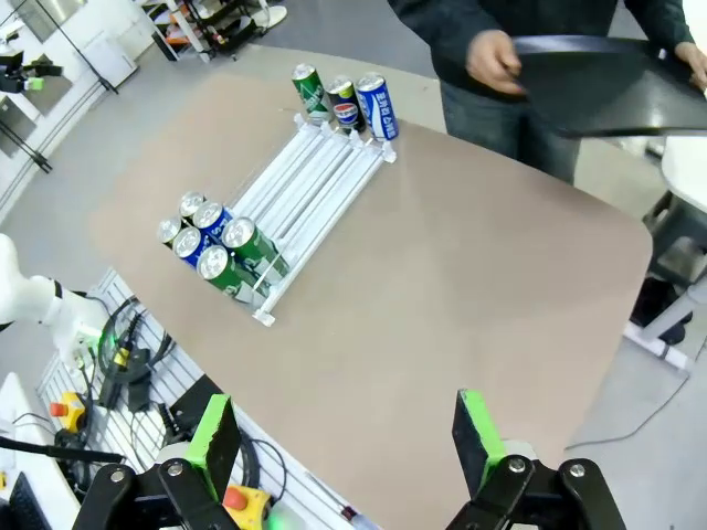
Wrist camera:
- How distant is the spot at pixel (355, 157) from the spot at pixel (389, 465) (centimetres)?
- 53.1 centimetres.
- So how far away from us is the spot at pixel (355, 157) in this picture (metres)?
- 0.731 metres.
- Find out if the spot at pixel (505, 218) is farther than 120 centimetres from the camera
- Nope.
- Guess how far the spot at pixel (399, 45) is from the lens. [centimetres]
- 225.3 centimetres.
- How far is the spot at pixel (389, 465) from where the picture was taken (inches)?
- 19.6 inches.
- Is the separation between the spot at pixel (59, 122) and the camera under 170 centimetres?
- Nope.
